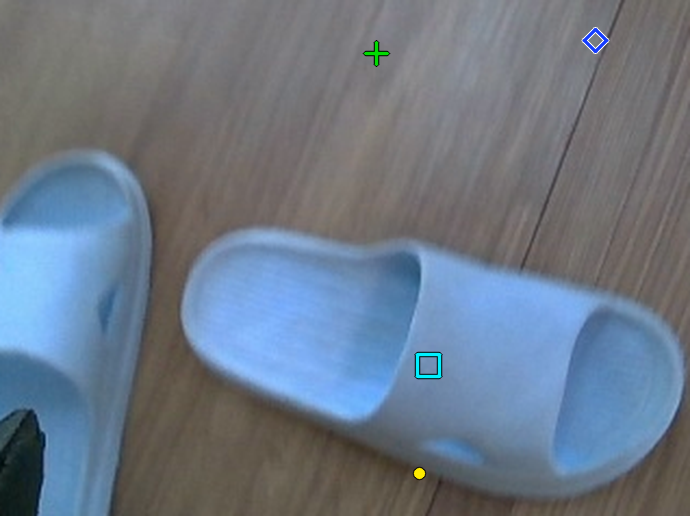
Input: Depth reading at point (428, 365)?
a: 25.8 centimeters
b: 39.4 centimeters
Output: b: 39.4 centimeters
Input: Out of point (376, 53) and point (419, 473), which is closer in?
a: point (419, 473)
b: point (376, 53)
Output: a: point (419, 473)
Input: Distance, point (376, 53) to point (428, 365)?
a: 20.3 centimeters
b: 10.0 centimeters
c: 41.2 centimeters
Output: a: 20.3 centimeters
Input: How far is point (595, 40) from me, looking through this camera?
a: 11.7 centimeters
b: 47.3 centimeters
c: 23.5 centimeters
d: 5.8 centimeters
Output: b: 47.3 centimeters
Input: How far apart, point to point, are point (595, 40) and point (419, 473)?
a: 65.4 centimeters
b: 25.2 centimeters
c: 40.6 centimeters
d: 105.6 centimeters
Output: b: 25.2 centimeters
